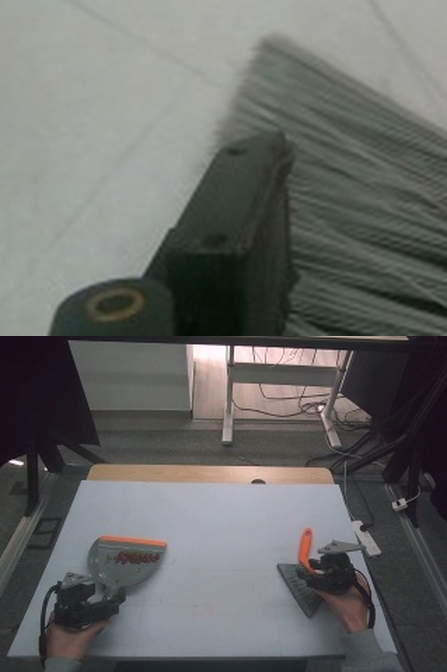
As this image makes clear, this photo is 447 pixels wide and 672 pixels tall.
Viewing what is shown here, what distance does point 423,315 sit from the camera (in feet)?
0.405

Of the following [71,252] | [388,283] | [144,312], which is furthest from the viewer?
[71,252]

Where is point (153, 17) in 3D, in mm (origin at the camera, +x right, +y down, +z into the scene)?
(-17, -38, 181)

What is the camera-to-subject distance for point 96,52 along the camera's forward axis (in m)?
0.180

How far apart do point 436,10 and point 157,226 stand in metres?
0.083

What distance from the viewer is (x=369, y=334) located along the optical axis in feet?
0.415

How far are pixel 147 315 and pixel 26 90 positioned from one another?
12.1cm

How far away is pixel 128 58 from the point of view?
0.177 metres

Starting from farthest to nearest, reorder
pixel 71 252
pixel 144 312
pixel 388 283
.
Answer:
pixel 71 252, pixel 388 283, pixel 144 312

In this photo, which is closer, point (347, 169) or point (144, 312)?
point (144, 312)

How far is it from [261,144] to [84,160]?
7.7cm

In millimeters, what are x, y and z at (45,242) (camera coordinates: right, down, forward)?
(-37, 16, 160)

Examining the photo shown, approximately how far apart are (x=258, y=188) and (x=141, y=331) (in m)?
0.026

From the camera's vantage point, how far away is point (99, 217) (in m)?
0.160

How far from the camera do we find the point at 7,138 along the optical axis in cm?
17.5

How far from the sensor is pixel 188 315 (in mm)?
75

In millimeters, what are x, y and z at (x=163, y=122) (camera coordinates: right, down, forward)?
(-13, -11, 167)

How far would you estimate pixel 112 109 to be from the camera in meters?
0.172

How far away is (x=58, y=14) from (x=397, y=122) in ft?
0.306

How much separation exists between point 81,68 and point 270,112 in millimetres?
50

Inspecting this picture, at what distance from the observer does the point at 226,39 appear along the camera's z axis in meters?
0.173

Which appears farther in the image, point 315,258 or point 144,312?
point 315,258

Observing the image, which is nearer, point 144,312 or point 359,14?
point 144,312
